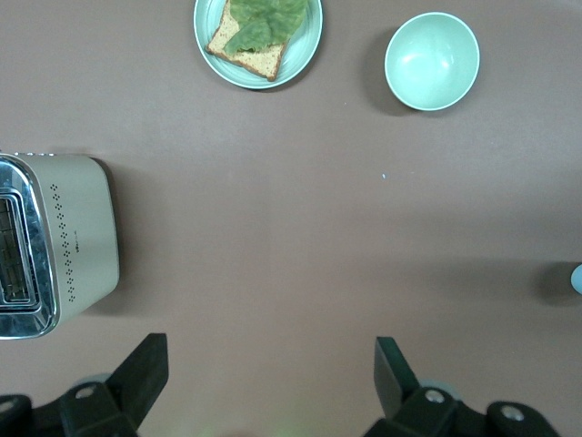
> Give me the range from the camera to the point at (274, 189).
60.4 cm.
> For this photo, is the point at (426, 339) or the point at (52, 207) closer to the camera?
The point at (52, 207).
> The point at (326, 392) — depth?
66.0 cm.
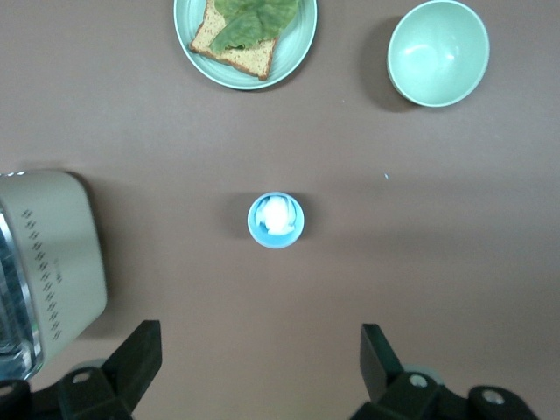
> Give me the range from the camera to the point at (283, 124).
52.2 cm.
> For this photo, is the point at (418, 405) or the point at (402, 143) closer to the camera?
The point at (418, 405).
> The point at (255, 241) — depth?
55.8 cm.
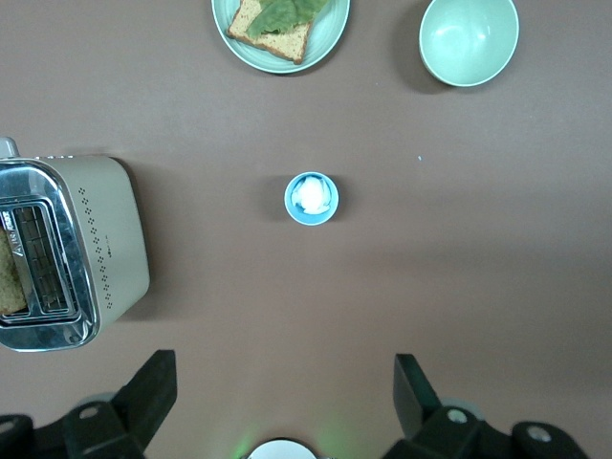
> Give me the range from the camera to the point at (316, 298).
65.3 cm.
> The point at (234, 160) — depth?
60.5 cm.
